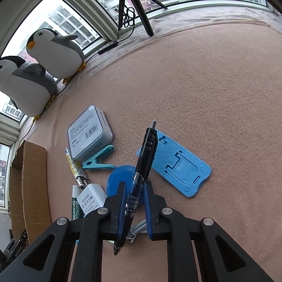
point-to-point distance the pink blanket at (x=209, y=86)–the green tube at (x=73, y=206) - 246mm
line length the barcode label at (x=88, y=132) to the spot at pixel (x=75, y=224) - 132mm
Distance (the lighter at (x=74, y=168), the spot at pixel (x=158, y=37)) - 319mm
